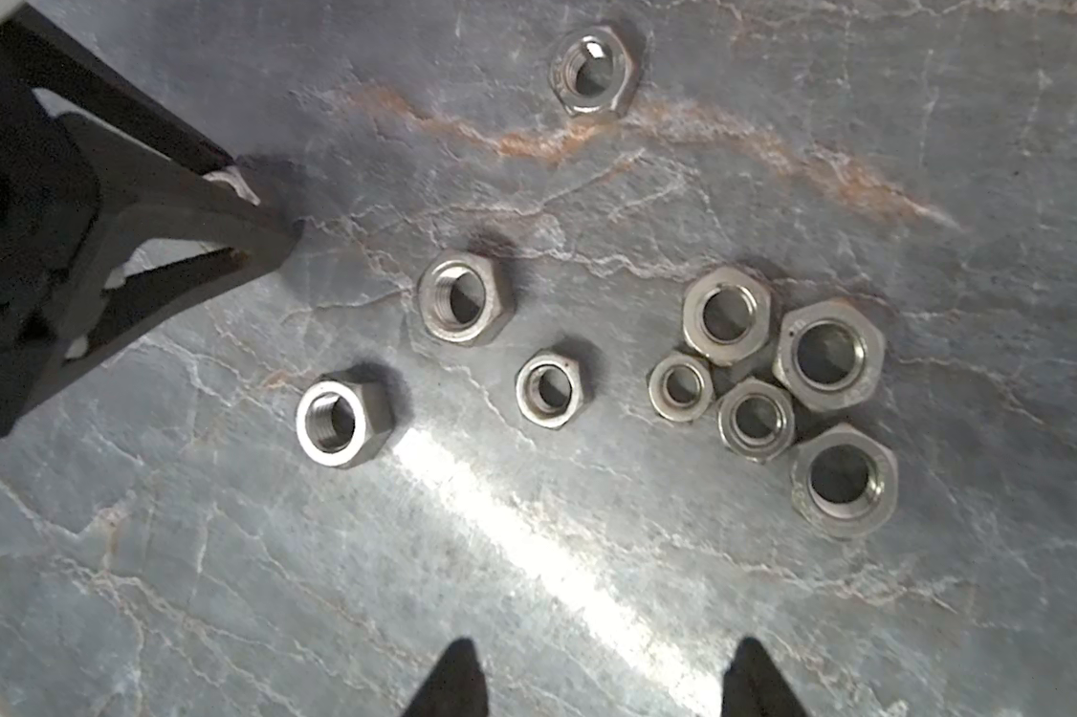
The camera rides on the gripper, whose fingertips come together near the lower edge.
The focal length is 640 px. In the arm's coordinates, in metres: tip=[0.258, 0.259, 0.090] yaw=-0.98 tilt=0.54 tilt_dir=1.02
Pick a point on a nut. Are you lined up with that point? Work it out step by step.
Nut: pixel (832, 344)
Where the gripper would land: (669, 529)
Gap right in the picture ≈ 0.041 m
Gap up in the picture ≈ 0.046 m
Picture right, in the arm's axes = (cos(yaw), sin(yaw)) = (cos(-0.98), sin(-0.98)) = (0.557, -0.830)
Picture up, in the arm's axes = (-sin(yaw), cos(yaw)) = (0.830, 0.557)
Move = gap right × picture right + gap up × picture up = 0.041 × (0.557, -0.830) + 0.046 × (0.830, 0.557) = (0.061, -0.008) m
Target = tip + move = (0.258, 0.259) + (0.061, -0.008) = (0.319, 0.251) m
Length of the move = √(0.061² + (-0.008)²) = 0.062 m
Lined up (within 0.02 m)? 0.062 ≥ 0.02, so no
